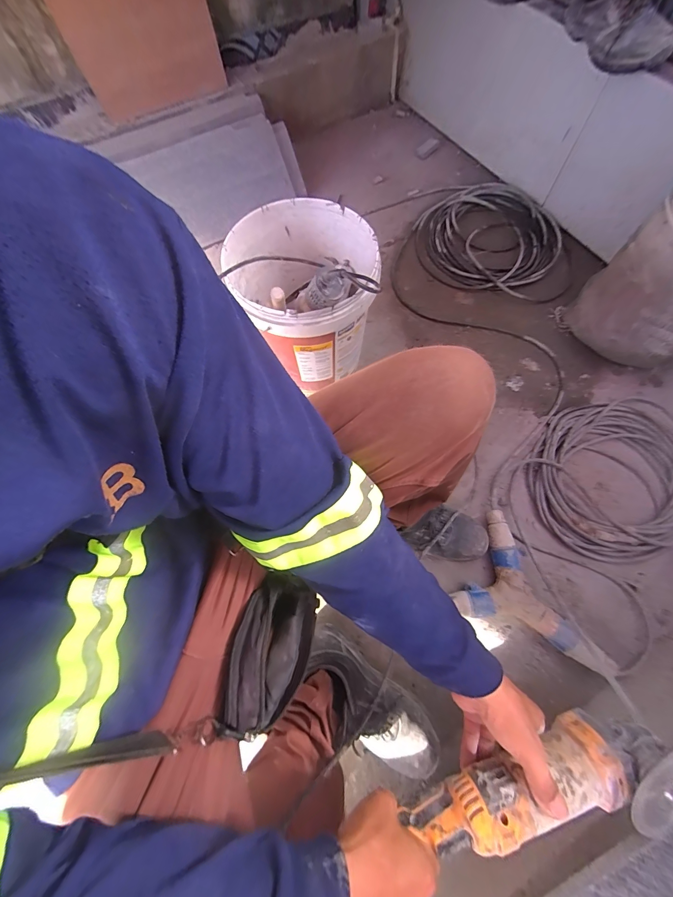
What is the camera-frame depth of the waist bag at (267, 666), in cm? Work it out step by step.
Edges: (284, 573), (242, 740)
Real span across the line of sight ≈ 17.9 cm
Apparent span = √((284 - 242)² + (740 - 573)²) = 172 px
Focal length ≈ 330 px
Depth = focal length × real span / apparent span = 330 × 17.9 / 172 = 34.3 cm
